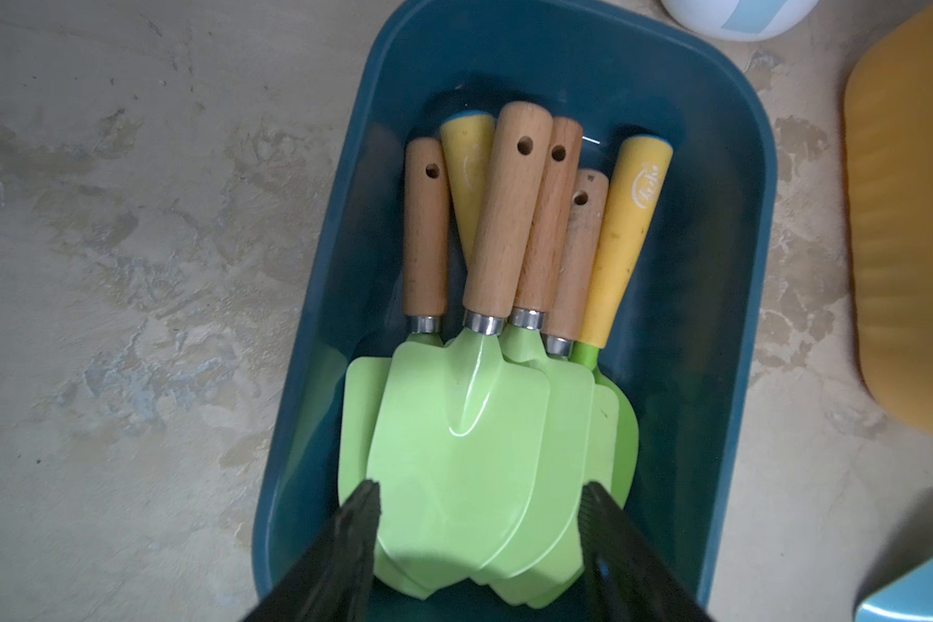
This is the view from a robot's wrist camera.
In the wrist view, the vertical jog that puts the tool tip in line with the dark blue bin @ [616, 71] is 103 mm up.
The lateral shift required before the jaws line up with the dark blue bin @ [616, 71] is 57 mm to the right.
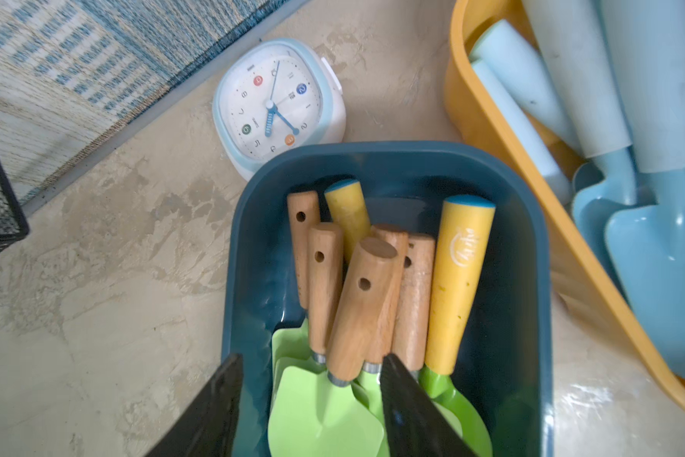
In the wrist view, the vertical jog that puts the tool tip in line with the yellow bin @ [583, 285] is 5 mm up.
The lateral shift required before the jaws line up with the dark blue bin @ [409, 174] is 59 mm to the right.
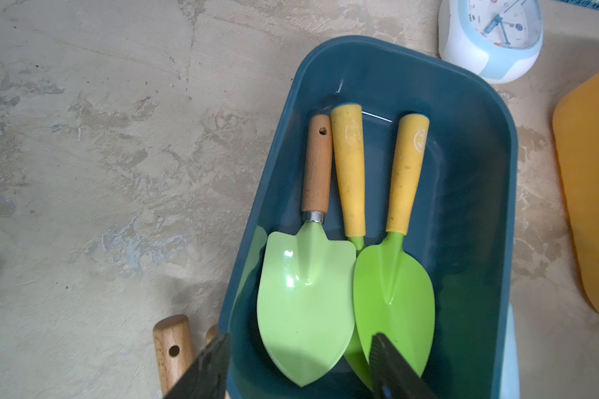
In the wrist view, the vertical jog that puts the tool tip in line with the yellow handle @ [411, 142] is 43 mm up.
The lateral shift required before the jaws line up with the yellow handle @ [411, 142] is 90 mm to the right.
